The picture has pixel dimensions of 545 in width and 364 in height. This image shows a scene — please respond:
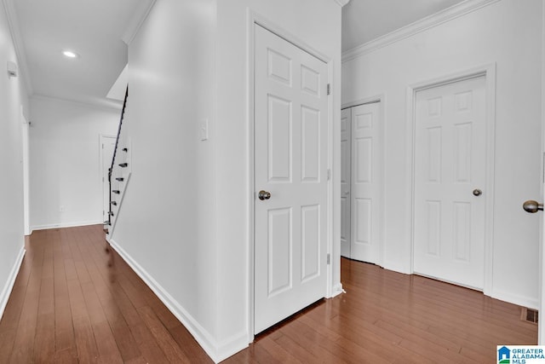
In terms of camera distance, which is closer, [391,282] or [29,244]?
[391,282]

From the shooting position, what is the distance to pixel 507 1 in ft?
7.15

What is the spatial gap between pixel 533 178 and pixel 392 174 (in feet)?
3.65

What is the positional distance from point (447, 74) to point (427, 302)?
210 cm

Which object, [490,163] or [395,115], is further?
[395,115]

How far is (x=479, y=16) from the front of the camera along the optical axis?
2.34m

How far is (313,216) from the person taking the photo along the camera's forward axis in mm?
2102

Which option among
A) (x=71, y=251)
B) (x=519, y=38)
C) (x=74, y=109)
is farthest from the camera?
(x=74, y=109)

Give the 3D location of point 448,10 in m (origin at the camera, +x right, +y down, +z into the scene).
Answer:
(1.66, -1.61, 2.47)

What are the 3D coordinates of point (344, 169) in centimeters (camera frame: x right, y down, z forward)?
(93, -17, 340)

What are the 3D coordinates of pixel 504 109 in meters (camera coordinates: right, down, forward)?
(1.94, -0.61, 2.20)

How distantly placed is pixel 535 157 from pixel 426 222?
1030 mm

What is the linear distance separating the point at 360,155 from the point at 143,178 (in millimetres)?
2471

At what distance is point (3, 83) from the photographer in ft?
7.61

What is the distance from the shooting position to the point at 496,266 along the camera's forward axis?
2238 millimetres

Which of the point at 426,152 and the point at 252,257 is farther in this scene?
the point at 426,152

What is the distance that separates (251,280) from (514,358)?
1564 millimetres

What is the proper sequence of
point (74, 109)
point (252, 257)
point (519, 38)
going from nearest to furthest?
1. point (252, 257)
2. point (519, 38)
3. point (74, 109)

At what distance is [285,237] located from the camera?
6.16 feet

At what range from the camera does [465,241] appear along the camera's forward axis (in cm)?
249

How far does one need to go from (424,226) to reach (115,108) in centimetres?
644

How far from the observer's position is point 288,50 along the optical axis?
1872 mm

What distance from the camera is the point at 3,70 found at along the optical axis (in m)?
2.33
